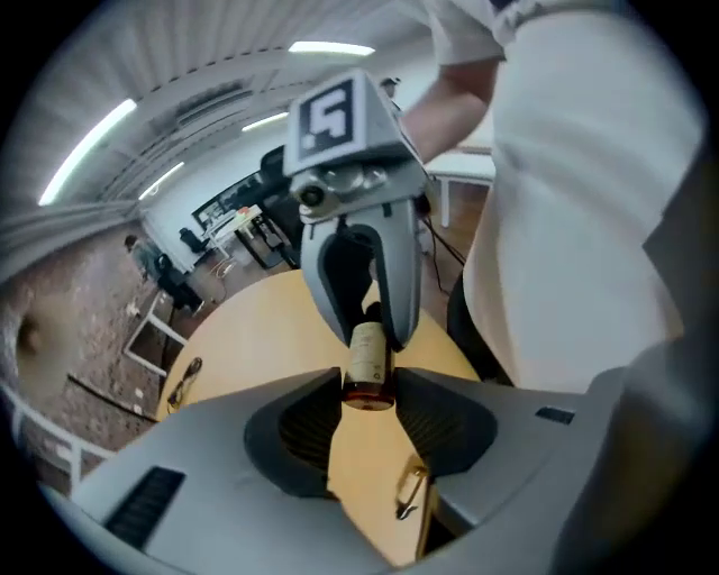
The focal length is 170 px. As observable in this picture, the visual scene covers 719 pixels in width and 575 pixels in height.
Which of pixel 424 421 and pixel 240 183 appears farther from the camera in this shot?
pixel 240 183

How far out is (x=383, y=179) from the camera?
0.106m

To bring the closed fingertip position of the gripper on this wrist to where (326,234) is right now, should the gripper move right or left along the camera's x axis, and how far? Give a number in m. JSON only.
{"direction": "left", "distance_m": 0.038}

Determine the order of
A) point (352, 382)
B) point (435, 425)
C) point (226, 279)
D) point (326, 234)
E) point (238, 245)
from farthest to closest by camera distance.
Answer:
point (238, 245)
point (226, 279)
point (326, 234)
point (352, 382)
point (435, 425)

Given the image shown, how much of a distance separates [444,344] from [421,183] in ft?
0.859

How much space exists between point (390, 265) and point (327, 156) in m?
0.088

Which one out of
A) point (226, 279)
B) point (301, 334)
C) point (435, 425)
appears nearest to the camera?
point (435, 425)

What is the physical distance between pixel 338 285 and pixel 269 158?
91.8 centimetres

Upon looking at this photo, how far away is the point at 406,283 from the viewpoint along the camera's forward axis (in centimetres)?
10.6

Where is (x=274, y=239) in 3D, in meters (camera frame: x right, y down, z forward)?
(-0.647, -0.311, 1.140)

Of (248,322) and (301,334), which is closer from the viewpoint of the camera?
(301,334)

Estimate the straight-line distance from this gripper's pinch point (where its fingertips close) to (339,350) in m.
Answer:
0.227

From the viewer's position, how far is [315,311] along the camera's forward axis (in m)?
0.403

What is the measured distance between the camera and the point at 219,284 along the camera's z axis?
99.11 inches

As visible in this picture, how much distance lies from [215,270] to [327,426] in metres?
4.499

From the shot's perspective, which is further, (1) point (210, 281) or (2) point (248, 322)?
(1) point (210, 281)

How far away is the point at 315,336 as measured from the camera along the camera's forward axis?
35.5cm

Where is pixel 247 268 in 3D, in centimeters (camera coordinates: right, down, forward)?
(-195.7, -22.5, 255.1)

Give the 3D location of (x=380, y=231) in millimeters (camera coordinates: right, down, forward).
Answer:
(12, -35, 114)

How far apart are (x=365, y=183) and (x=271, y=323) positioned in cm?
43.7

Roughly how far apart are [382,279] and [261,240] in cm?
385.1

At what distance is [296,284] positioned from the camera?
0.501 m

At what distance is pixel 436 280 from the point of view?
1512 millimetres

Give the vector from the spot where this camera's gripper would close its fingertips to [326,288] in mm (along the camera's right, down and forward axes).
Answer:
(-38, -49, 26)

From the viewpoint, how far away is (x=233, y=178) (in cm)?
375.9

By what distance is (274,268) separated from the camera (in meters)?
2.239

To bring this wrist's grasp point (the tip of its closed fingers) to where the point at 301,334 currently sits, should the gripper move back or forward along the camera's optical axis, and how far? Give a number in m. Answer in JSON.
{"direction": "forward", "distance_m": 0.259}
